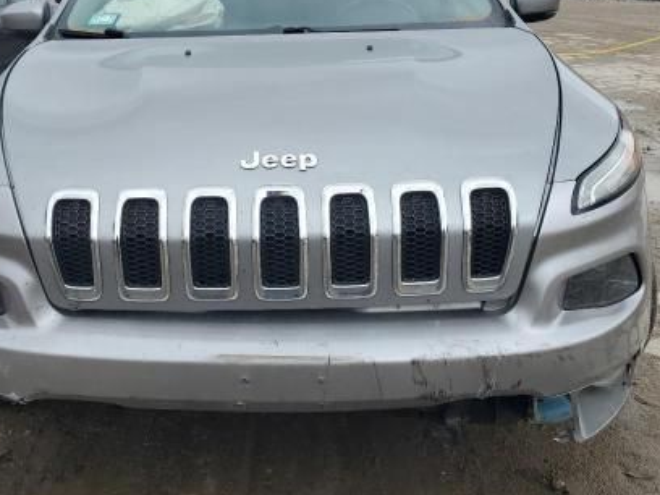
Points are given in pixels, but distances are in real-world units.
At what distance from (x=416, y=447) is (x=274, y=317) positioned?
1.01 meters

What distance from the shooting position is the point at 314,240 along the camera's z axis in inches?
82.4

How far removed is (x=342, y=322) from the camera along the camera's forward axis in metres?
2.17

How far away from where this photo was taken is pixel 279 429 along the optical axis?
3029 millimetres

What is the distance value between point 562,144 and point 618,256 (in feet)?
1.06

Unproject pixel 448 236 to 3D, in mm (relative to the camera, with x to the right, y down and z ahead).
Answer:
(280, -25, 2115)

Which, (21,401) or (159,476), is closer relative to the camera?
(21,401)

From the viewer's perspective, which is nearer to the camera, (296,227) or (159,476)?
(296,227)

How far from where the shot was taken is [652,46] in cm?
1873

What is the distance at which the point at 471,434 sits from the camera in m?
3.06

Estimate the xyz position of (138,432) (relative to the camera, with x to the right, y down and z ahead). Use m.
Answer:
(-0.65, 0.63, 3.00)

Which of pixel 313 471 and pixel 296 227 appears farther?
pixel 313 471

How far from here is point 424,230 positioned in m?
2.13

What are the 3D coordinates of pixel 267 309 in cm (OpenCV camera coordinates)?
(-15, 15, 216)

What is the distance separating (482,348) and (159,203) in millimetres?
843

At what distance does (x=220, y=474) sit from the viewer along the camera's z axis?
109 inches

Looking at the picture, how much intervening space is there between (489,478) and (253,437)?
78cm

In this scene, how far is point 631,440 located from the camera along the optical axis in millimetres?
3023

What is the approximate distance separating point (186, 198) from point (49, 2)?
7.12 feet

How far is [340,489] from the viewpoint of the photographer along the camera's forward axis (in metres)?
2.73

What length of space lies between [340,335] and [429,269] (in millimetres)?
267
